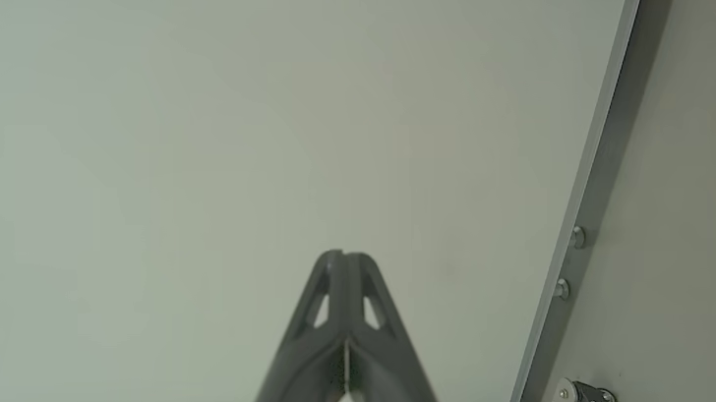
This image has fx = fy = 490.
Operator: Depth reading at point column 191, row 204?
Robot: 66.2 cm
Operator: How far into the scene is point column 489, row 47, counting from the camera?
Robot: 63.0 cm
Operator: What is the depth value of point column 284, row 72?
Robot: 61.0 cm
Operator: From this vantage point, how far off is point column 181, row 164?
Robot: 63.6 cm
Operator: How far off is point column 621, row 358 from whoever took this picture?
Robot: 73.4 cm
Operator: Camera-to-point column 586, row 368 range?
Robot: 81.5 cm
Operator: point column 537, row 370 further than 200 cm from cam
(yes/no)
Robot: No
